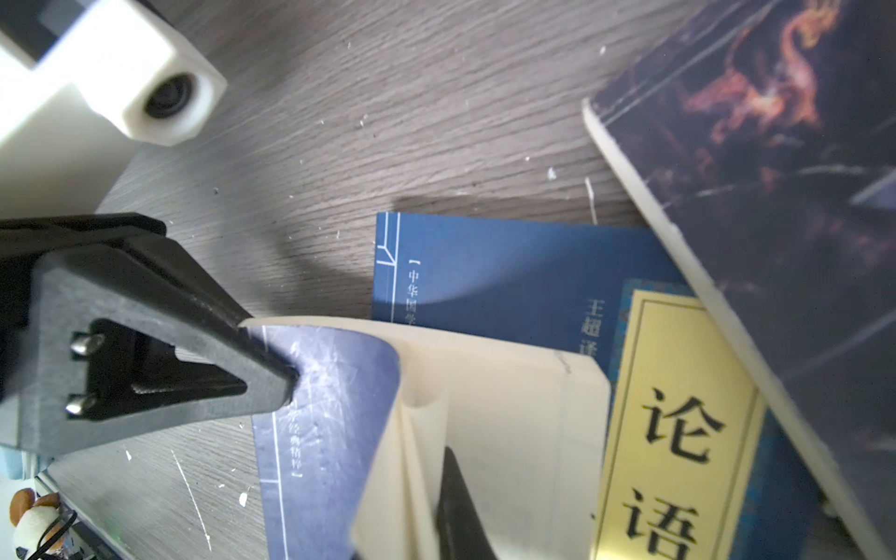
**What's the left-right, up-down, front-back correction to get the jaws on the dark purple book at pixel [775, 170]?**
Should be 6.8cm to the right, 7.9cm up and 0.3cm forward.

